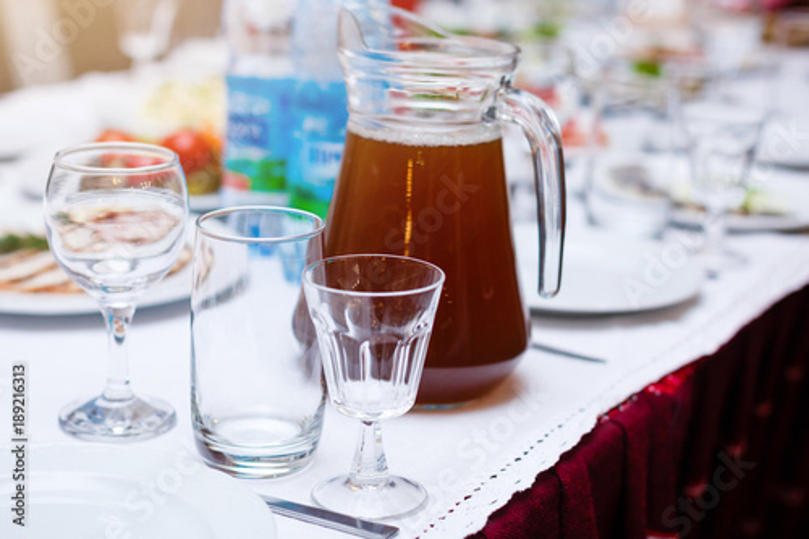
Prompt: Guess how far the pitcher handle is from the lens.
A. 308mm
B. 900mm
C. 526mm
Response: B

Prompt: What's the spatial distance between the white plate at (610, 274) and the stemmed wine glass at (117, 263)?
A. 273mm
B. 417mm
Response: B

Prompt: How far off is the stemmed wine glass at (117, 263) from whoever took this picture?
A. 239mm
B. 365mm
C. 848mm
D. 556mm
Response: C

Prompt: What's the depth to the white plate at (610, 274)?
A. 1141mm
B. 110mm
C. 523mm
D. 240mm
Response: A

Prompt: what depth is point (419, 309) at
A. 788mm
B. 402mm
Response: A

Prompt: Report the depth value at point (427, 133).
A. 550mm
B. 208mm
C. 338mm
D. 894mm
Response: D

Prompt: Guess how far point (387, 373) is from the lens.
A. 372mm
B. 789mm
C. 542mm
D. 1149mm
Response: B

